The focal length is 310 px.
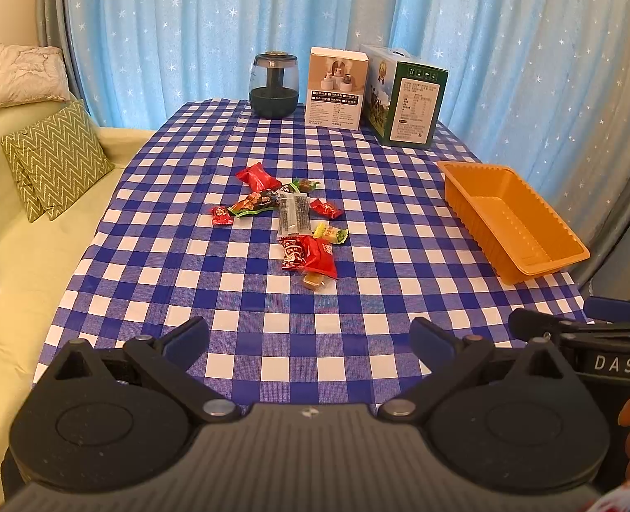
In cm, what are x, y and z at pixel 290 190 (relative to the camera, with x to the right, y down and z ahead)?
(-3.9, -10.2, 47.2)

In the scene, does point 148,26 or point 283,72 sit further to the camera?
point 148,26

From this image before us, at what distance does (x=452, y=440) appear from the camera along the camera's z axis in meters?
0.048

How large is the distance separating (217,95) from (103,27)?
26.75 inches

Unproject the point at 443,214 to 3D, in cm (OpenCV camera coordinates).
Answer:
(22.4, -7.1, 50.3)

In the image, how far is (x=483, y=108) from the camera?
0.833 m

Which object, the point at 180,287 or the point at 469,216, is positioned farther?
the point at 469,216

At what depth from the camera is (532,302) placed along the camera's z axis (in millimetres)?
377

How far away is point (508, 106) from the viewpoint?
2.595 ft

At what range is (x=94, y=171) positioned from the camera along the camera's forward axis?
0.987 m

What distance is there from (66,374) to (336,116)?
732mm

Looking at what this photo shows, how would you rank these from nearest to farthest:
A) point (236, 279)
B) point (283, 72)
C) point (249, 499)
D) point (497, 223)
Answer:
point (249, 499), point (236, 279), point (497, 223), point (283, 72)

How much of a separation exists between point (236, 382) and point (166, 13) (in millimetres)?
1165

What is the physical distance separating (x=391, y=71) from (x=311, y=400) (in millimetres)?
617

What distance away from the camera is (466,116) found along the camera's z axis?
35.13 inches

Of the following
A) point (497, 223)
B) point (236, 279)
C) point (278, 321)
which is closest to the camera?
point (278, 321)

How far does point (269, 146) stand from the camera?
599mm

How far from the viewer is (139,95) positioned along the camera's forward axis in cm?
103.2

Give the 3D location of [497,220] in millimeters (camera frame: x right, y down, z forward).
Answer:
(348, -64, 510)

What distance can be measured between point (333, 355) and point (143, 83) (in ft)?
4.237

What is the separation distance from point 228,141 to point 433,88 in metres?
0.460

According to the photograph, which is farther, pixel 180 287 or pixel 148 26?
pixel 148 26

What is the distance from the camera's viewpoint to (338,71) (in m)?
0.605
